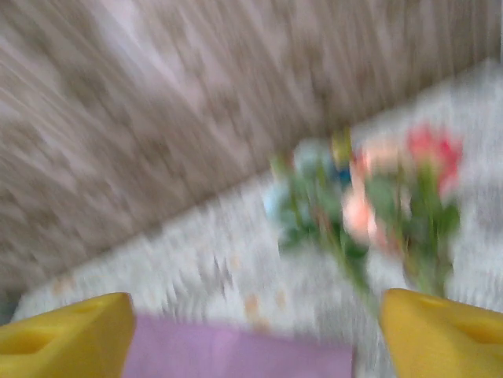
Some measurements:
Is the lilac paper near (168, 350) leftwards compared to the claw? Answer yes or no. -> yes
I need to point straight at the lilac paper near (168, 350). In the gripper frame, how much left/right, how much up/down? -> left 5.0in, down 13.4in
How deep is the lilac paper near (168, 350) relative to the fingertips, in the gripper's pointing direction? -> ~9.6in
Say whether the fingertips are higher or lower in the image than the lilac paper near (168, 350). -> higher
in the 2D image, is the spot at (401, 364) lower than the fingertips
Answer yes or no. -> yes
